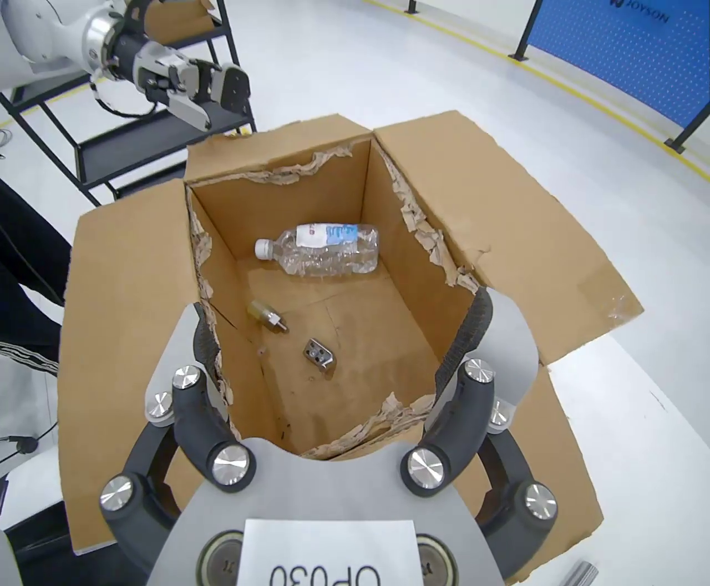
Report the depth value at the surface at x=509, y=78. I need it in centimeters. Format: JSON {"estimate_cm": 196.7}
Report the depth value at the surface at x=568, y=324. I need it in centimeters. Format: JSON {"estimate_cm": 19.8}
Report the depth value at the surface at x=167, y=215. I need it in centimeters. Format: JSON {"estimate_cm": 27.1}
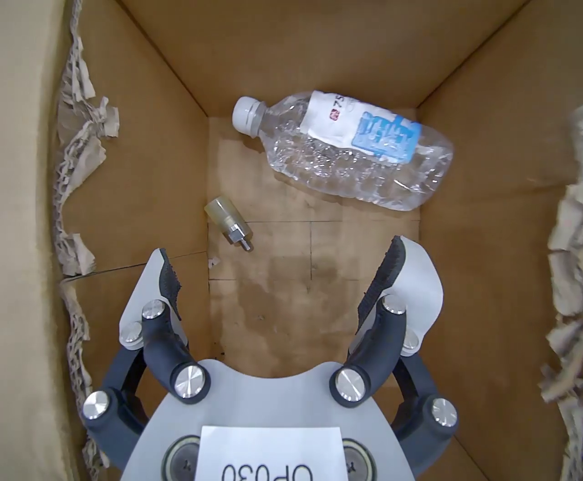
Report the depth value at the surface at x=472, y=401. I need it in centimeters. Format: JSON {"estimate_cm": 14.0}
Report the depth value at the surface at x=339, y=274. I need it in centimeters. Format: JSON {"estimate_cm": 22.3}
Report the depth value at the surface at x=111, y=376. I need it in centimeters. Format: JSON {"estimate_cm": 7.4}
